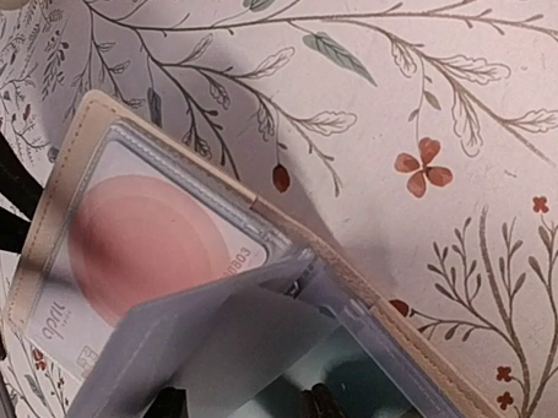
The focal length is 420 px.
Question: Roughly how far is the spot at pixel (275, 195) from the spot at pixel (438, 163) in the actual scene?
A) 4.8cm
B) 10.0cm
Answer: A

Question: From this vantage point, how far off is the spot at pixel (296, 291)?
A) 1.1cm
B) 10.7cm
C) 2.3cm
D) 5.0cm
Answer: B

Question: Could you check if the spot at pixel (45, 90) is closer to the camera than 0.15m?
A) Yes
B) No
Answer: B

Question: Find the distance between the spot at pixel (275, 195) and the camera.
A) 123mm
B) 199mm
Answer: A

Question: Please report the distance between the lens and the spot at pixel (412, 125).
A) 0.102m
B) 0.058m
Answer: A

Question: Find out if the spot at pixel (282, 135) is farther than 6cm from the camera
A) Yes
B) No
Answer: A

